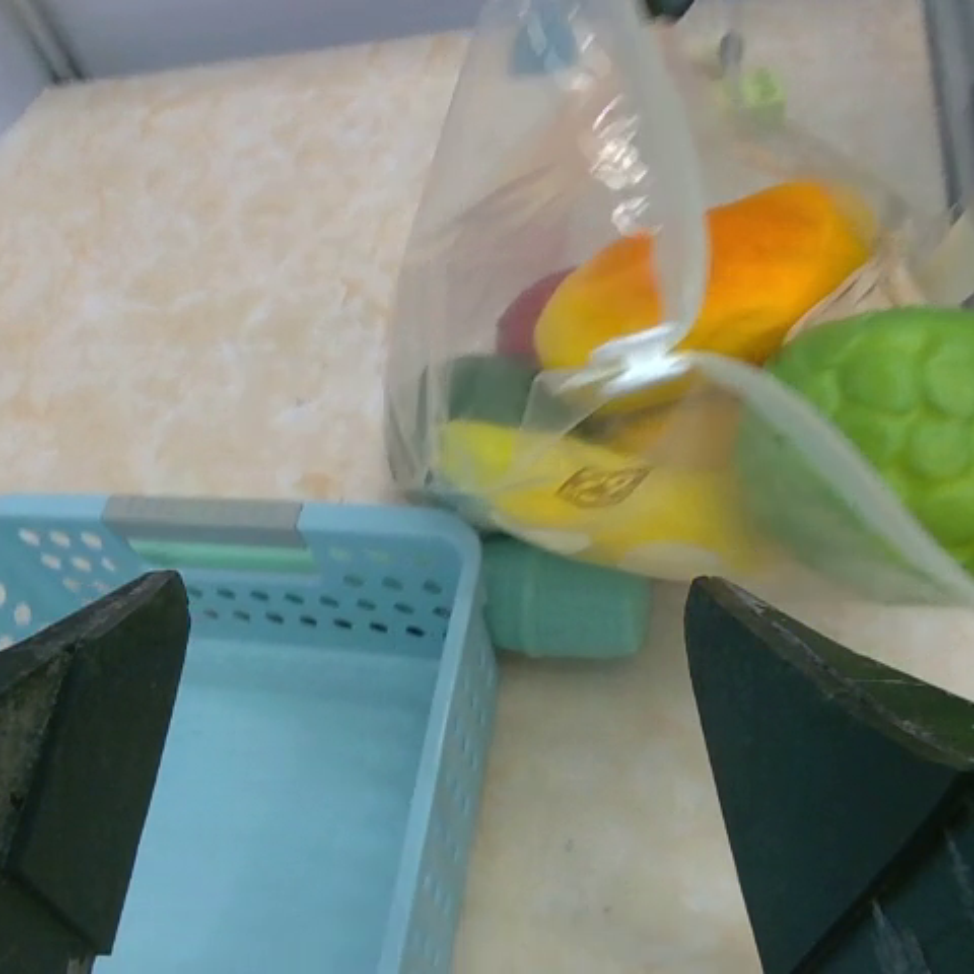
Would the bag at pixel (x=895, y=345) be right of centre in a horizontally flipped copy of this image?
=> No.
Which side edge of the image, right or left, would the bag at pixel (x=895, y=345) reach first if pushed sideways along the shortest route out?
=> Right.
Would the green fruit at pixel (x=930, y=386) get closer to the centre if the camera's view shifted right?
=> Yes.
